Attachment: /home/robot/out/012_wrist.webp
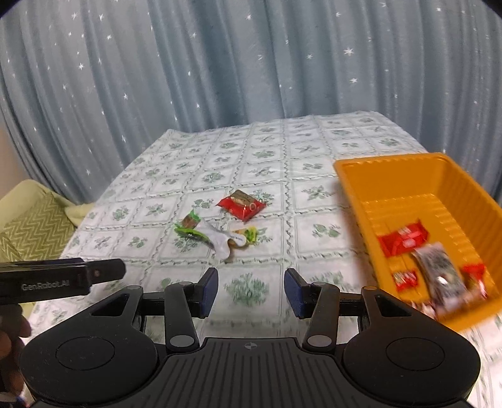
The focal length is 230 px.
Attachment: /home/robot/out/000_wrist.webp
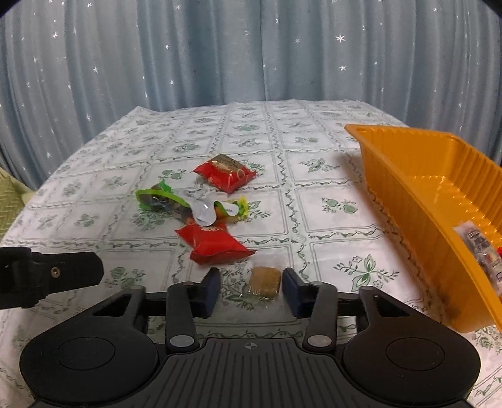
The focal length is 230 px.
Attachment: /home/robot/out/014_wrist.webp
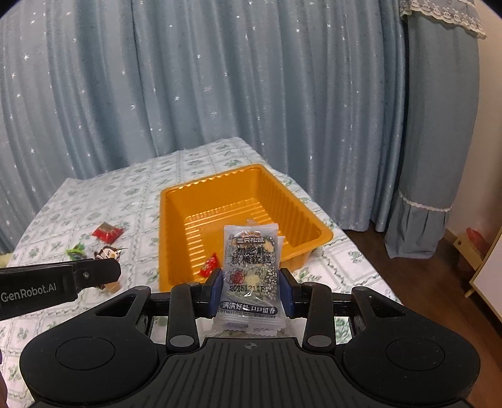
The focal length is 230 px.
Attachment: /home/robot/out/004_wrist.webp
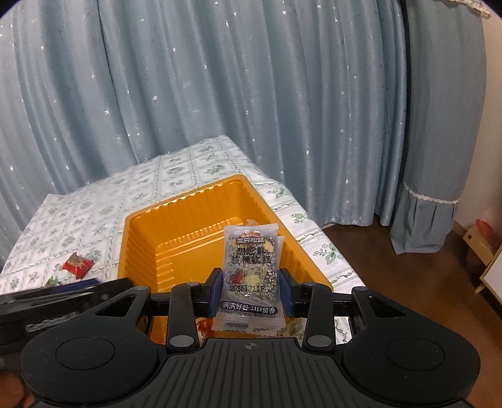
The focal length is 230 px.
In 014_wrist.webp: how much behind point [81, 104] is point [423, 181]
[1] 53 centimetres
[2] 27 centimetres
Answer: [2] 27 centimetres
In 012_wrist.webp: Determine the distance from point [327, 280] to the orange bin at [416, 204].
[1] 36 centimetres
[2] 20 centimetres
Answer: [2] 20 centimetres
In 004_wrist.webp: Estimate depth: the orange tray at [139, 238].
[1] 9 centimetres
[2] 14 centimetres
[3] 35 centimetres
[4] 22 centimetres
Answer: [3] 35 centimetres
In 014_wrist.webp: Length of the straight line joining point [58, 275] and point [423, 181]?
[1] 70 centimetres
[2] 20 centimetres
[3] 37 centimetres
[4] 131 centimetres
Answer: [4] 131 centimetres
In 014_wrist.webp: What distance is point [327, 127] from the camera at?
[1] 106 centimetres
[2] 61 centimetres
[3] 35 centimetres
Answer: [1] 106 centimetres
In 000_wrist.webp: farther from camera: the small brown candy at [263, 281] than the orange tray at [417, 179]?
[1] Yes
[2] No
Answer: [2] No
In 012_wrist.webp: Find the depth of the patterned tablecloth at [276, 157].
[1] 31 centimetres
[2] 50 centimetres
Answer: [2] 50 centimetres
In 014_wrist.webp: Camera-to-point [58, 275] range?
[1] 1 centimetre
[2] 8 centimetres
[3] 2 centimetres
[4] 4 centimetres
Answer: [2] 8 centimetres
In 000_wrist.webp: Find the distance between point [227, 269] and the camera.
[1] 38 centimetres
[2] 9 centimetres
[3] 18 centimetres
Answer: [3] 18 centimetres
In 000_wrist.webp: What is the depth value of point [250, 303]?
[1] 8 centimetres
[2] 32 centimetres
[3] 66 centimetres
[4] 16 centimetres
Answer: [4] 16 centimetres
